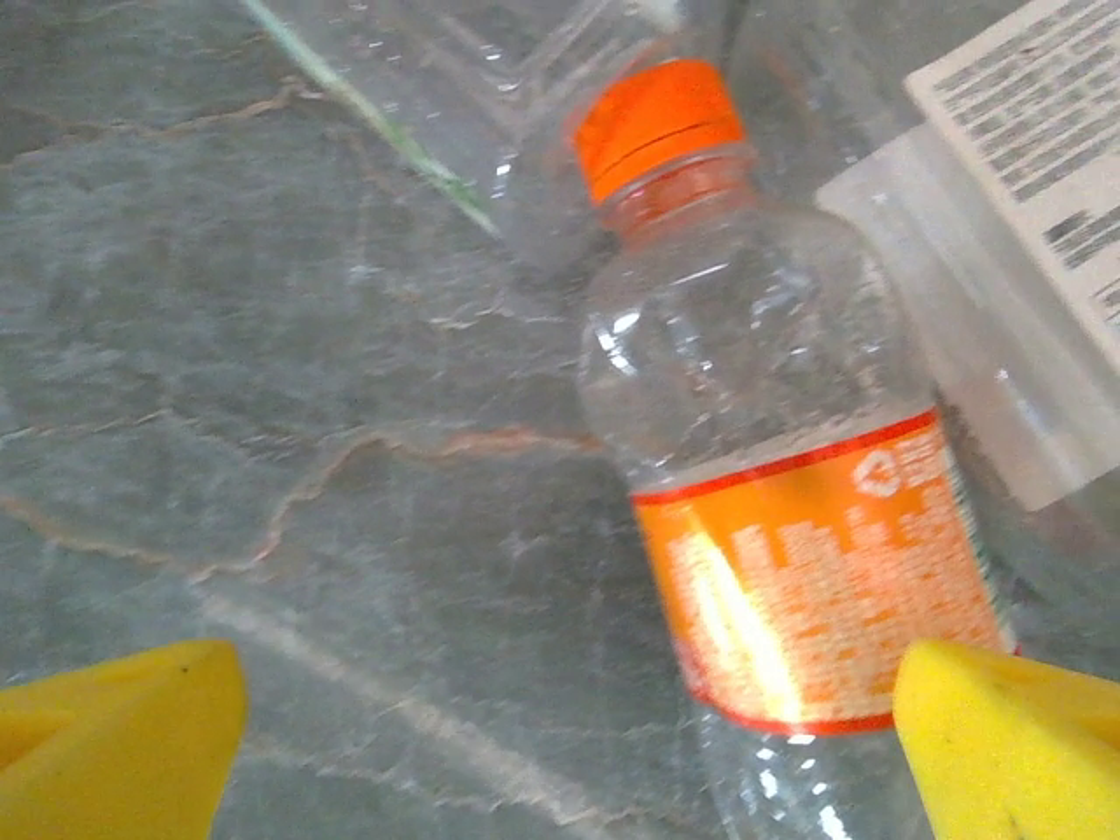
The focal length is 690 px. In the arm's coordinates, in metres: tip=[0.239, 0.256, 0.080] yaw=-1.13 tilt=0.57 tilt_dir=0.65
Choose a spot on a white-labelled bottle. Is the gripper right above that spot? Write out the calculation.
White-labelled bottle: at (1031, 263)
Spot straight below the gripper: (607, 593)
Error right in the image ≈ 0.071 m
Error up in the image ≈ 0.059 m
Image right, in the arm's axes = (cos(yaw), sin(yaw)) = (cos(-1.13), sin(-1.13)) = (0.427, -0.904)
Image up, in the arm's axes = (-sin(yaw), cos(yaw)) = (0.904, 0.427)
Move = error right × image right + error up × image up = 0.071 × (0.427, -0.904) + 0.059 × (0.904, 0.427) = (0.084, -0.039) m
Target = tip + move = (0.239, 0.256) + (0.084, -0.039) = (0.323, 0.217) m
Distance to move = √(0.084² + (-0.039)²) = 0.093 m
Lined up (within 0.02 m)? 0.093 ≥ 0.02, so no
